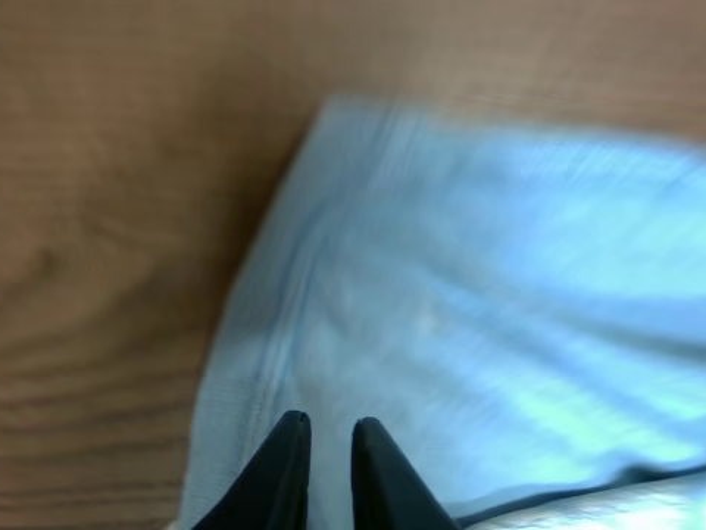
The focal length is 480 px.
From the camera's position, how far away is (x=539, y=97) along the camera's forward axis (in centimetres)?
12.5

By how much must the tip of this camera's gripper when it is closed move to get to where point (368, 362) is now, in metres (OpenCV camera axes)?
(0.009, -0.007, 0.036)

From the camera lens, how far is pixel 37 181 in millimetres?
122

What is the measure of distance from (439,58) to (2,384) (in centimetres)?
14.8

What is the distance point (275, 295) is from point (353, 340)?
24mm

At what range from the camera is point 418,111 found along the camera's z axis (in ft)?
0.41

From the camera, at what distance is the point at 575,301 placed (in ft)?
0.43

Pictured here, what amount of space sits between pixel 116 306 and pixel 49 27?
0.07 meters

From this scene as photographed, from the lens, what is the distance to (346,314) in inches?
5.10

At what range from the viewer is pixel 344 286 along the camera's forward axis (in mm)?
129

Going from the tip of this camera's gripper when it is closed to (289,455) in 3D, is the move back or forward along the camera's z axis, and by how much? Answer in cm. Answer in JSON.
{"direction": "back", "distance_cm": 2.2}

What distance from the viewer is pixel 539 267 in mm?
130

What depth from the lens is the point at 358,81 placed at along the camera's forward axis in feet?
0.40

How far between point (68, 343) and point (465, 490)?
118 millimetres

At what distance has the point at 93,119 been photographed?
0.398 feet

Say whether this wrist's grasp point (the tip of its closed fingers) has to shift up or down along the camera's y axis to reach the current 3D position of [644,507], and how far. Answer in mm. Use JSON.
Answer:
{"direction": "down", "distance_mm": 36}

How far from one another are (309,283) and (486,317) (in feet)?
0.16

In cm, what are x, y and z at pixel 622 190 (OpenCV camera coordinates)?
(7.1, -2.0, 12.9)

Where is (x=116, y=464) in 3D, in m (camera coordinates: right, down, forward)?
(-0.067, 0.056, 0.132)

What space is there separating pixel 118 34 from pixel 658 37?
0.454 feet

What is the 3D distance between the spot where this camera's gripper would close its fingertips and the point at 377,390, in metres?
0.04

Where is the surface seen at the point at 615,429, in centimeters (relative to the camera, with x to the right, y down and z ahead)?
(7.4, 4.6, 13.6)
